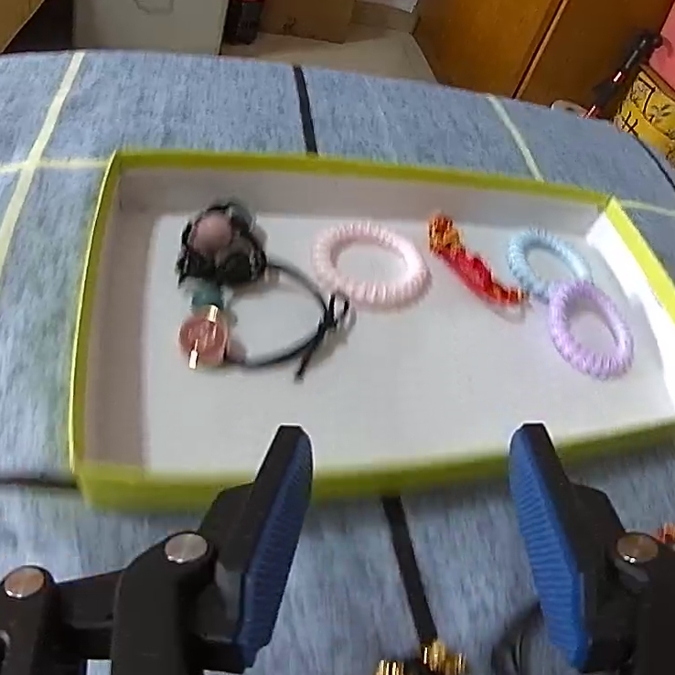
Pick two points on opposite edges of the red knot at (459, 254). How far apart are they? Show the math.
True span ≈ 6.2 cm
Endpoints: (428, 222), (511, 308)
Span in pixels = √((511 - 428)² + (308 - 222)²) = 120 px
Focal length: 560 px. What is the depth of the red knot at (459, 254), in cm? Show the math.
Distance = focal length × true span / span in pixels = 560 × 6.2 / 120 = 28.9 cm
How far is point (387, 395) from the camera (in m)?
0.220
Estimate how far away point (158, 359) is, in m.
0.197
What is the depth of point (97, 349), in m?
0.180
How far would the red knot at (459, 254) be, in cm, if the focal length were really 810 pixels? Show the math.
Distance = focal length × true span / span in pixels = 810 × 6.2 / 120 = 41.9 cm
